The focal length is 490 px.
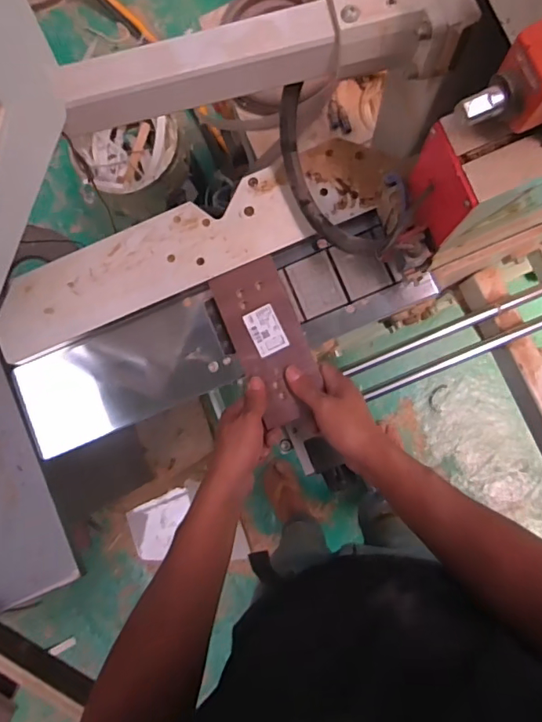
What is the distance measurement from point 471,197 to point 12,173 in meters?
0.37

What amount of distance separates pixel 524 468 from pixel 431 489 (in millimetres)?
1164

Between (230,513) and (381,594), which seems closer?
(381,594)

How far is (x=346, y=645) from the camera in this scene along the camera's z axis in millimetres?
359

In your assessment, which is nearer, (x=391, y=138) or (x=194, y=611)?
(x=194, y=611)

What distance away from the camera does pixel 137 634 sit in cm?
45.1

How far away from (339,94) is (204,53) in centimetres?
61.1

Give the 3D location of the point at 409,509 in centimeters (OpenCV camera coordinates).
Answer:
(14.4, 15.4, 50.9)

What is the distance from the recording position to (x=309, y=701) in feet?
0.99

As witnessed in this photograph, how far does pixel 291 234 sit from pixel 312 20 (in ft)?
0.78

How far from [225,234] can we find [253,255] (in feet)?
0.15

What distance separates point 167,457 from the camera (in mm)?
1552

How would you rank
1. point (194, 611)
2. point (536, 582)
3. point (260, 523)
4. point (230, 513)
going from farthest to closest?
point (260, 523) → point (230, 513) → point (194, 611) → point (536, 582)

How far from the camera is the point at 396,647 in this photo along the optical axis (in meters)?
0.35

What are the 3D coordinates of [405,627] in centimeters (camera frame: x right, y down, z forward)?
(10.1, 19.9, 37.2)

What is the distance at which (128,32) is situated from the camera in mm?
1662

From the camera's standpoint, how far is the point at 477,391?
5.015 feet

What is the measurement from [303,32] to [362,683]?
54.2 centimetres

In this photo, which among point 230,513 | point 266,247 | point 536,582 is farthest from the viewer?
point 266,247

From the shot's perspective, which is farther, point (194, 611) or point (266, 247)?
point (266, 247)

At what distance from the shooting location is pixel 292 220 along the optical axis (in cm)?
63.7

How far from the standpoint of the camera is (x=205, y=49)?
46.6 cm

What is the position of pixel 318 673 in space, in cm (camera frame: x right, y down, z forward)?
(3.1, 20.7, 33.1)
